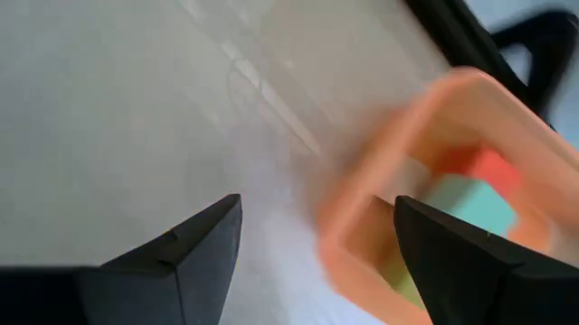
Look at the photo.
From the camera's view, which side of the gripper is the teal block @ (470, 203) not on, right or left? left
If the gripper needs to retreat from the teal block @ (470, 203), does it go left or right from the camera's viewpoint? left
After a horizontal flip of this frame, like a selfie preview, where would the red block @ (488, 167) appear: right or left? left
